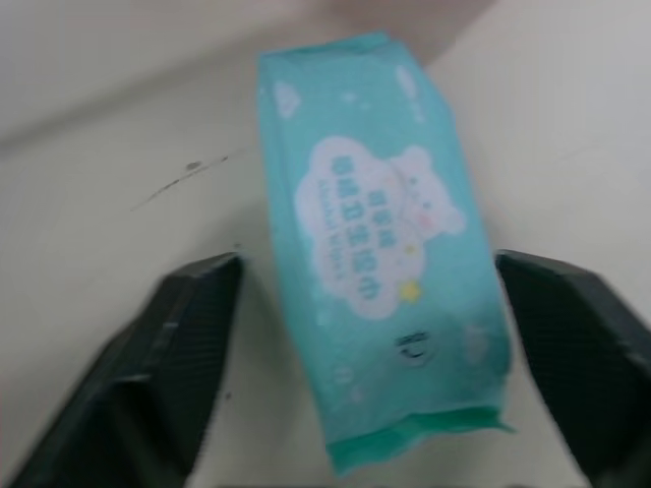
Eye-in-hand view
- dist the pack at pixel x=377, y=245 to the surface at x=375, y=461: 4.4 centimeters.
- distance from camera to the surface at x=318, y=315: 8.1 centimeters.
- measured depth of the pack at pixel x=377, y=245: 8.6 centimeters.
- measured depth of the surface at x=286, y=268: 8.9 centimeters.
- camera range to the surface at x=417, y=301: 8.5 centimeters.
